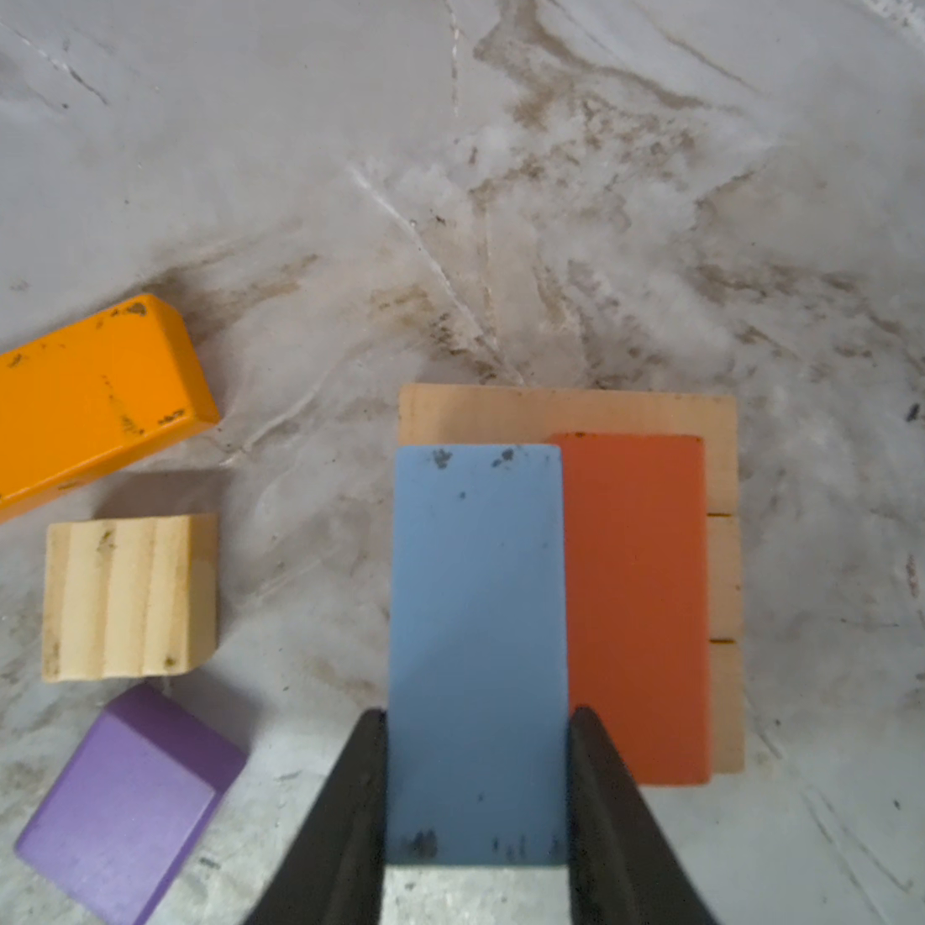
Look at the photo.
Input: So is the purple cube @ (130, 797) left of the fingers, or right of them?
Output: left
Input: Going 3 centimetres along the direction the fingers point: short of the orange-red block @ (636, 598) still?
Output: nope
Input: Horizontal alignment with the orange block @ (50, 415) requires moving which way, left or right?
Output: left
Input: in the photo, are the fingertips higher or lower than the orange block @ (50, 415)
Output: lower
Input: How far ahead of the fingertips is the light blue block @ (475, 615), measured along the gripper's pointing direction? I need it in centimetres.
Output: about 0.6 centimetres
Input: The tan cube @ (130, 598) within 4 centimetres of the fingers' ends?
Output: nope
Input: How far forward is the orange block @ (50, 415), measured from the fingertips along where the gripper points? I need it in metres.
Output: about 0.046 metres
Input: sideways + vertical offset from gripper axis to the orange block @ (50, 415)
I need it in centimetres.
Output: 8.8 centimetres to the left, 3.4 centimetres up
